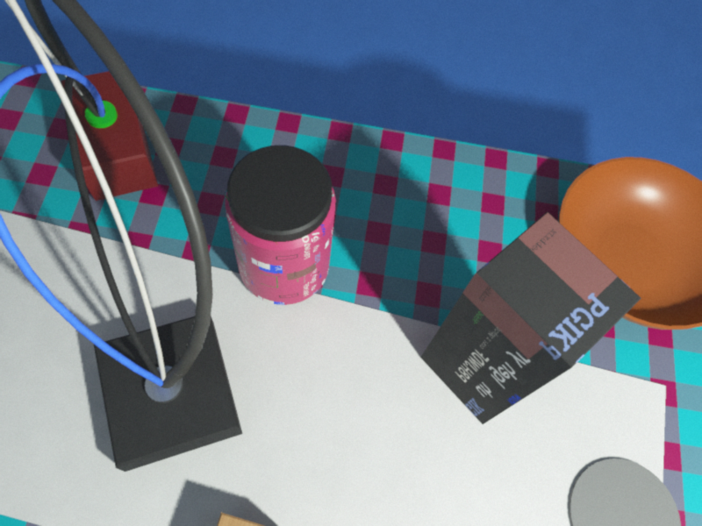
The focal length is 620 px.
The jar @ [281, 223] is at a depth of 430 millimeters.
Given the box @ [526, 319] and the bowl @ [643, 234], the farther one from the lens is the bowl.
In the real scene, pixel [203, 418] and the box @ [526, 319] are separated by 260 millimeters, point to point.
